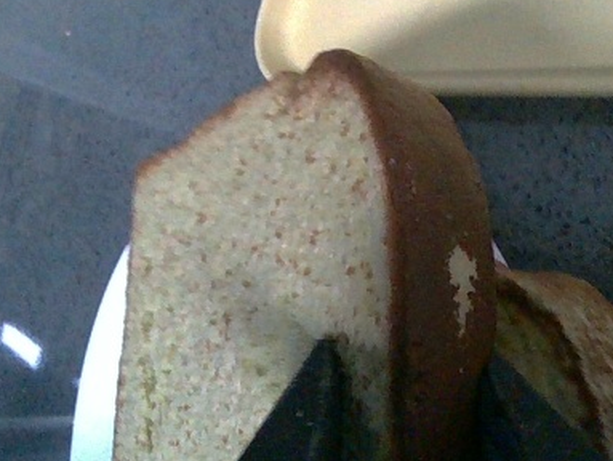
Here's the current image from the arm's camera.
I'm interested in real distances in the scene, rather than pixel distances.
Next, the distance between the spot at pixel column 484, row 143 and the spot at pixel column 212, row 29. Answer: 17.7 cm
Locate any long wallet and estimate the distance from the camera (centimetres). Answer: I can't spot any long wallet.
